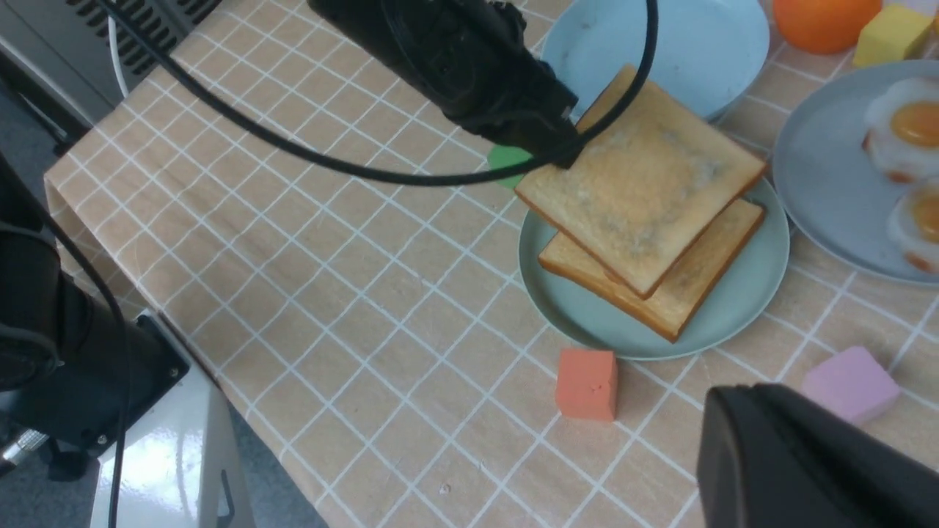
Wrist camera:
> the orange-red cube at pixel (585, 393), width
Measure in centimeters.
It's about 3.7 centimeters across.
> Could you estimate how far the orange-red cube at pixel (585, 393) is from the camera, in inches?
Maybe 16.4 inches.
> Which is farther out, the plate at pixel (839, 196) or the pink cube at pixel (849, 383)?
The plate is the farther one.
